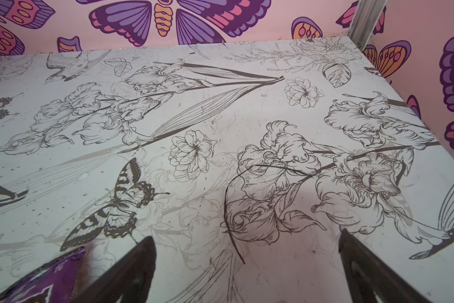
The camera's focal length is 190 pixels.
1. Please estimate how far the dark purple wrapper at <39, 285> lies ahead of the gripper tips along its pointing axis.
0.5 in
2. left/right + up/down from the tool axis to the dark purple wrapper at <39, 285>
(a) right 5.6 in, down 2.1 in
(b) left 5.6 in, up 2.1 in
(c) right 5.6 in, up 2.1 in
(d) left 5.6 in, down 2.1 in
d
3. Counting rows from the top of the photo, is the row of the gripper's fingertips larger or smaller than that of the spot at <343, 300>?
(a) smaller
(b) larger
a
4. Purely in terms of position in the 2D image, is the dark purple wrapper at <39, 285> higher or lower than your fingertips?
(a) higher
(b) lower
b
